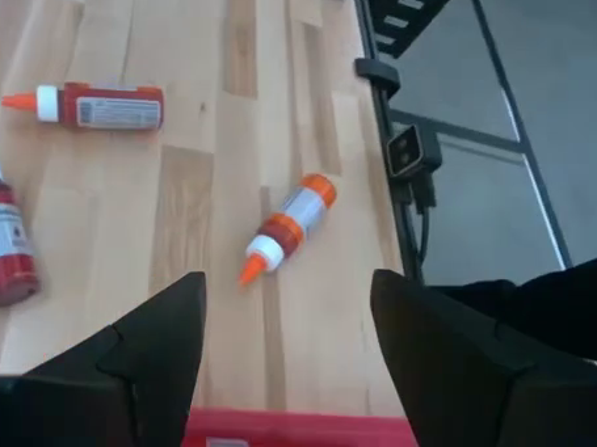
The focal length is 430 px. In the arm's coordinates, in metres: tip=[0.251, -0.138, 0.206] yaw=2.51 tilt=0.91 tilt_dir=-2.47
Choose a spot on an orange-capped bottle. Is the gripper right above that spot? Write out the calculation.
Orange-capped bottle: pixel (285, 224)
Going straight down, the gripper lands at: (167, 394)
Gap right in the picture: about 0.075 m
Gap up in the picture: about 0.126 m
Picture right, in the arm's axes = (cos(yaw), sin(yaw)) = (cos(2.51), sin(2.51)) = (-0.807, 0.590)
Picture up, in the arm's axes = (-sin(yaw), cos(yaw)) = (-0.590, -0.807)
Move = gap right * picture right + gap up * picture up = 0.075 * (-0.807, 0.590) + 0.126 * (-0.590, -0.807) = (-0.135, -0.057) m
Goal = tip + move = (0.251, -0.138) + (-0.135, -0.057) = (0.116, -0.195) m
Distance to move = sqrt((-0.135)^2 + (-0.057)^2) = 0.147 m
Lined up (within 0.02 m)? 0.147 >= 0.02, so no
